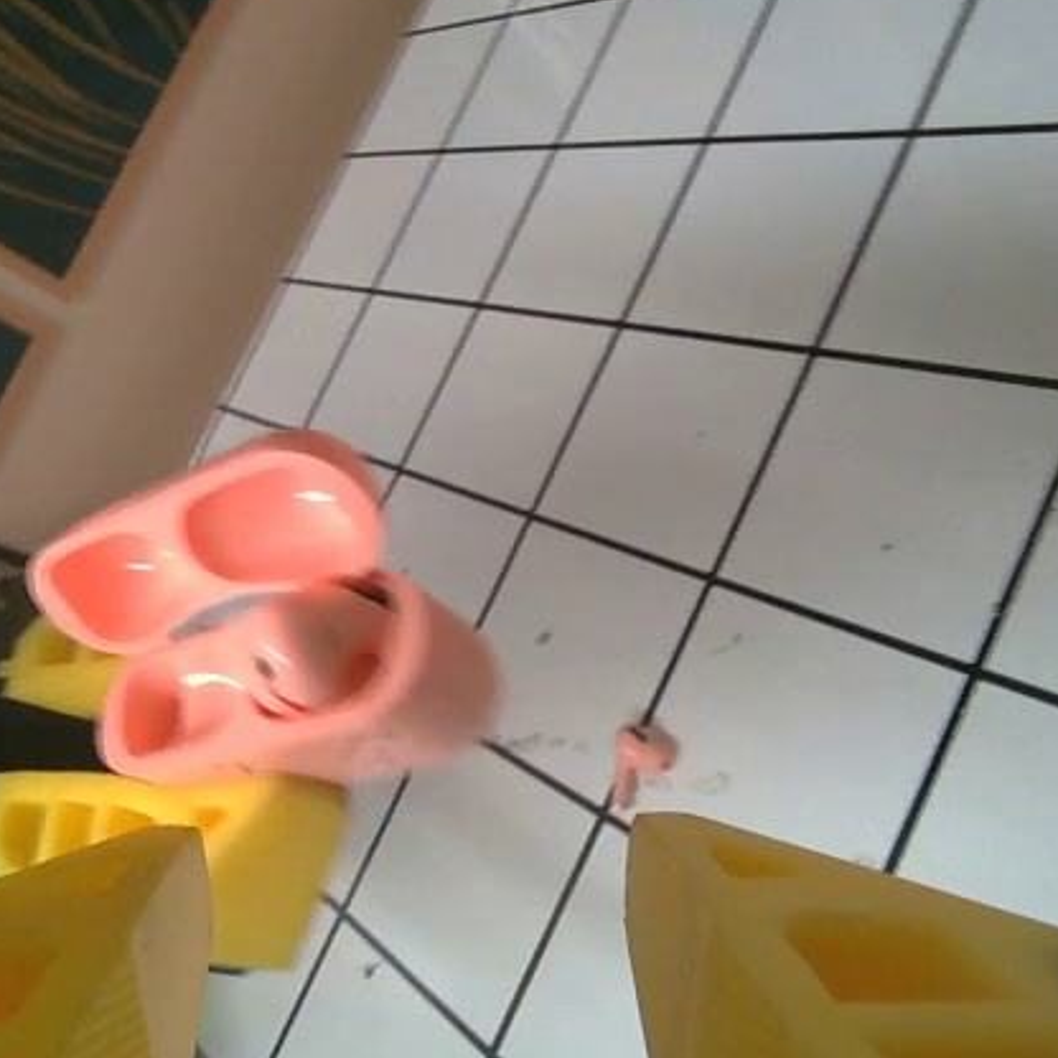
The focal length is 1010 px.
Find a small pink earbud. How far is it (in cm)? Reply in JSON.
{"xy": [649, 751], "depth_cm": 37.3}
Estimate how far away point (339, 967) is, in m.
0.44
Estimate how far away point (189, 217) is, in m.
0.73
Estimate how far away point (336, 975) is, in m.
0.44
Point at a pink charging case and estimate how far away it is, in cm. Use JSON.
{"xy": [344, 680], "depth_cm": 12.3}
